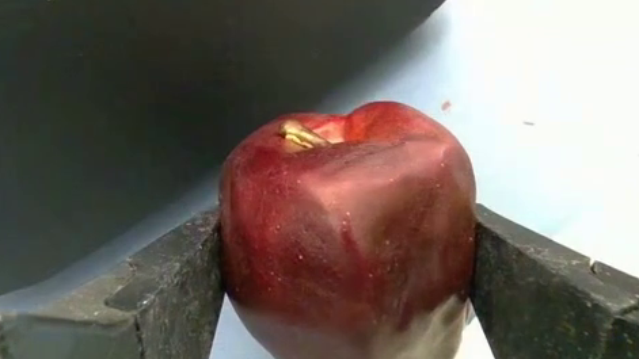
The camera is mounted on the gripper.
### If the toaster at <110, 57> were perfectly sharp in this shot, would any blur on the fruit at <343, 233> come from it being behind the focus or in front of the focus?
in front of the focus

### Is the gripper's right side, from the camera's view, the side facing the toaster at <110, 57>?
no

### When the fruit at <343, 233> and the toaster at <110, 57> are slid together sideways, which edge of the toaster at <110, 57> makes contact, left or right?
right

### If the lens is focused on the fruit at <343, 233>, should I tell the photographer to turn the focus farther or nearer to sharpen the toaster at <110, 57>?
farther

